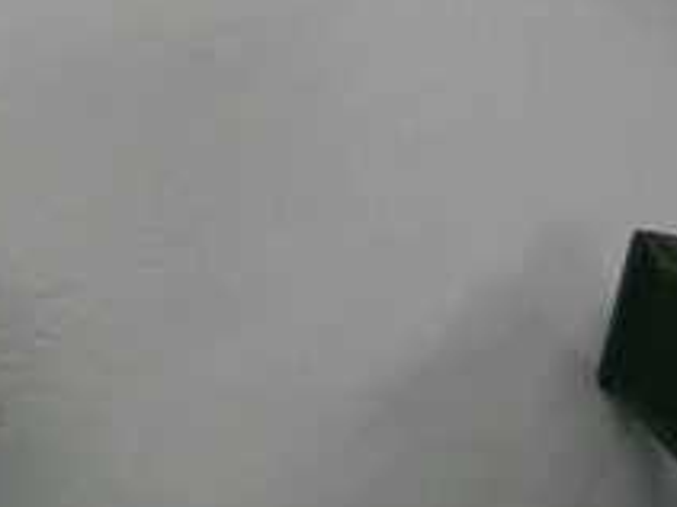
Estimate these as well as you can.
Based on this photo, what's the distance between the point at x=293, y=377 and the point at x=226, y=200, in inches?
1.2
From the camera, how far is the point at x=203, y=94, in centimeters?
11.7
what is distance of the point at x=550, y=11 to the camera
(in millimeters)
140
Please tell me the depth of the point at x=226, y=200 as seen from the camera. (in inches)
4.3
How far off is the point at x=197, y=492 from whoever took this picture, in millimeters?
88
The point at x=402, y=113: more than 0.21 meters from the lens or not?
no
